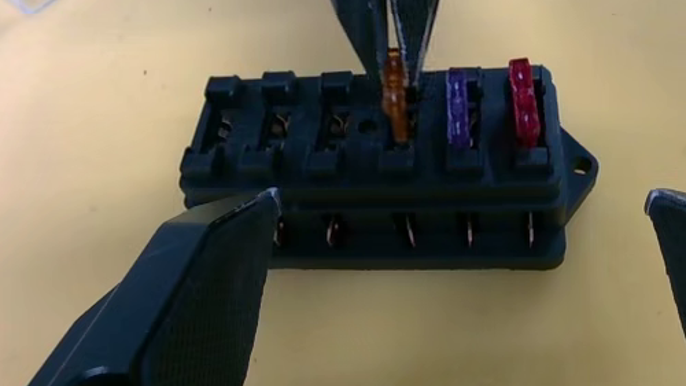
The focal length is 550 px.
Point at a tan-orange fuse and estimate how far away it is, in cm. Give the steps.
Position in the image: (397, 103)
Edge pixels: (391, 48), (397, 141)
Size in the image = sqrt((397 - 391)^2 + (141 - 48)^2) = 93 px
True size: about 2.1 cm
Depth = focal length * true size / size in the image = 550 * 2.1 / 93 = 12.4 cm
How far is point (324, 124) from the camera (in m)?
0.134
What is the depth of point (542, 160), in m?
0.115
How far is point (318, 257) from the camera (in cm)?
13.5
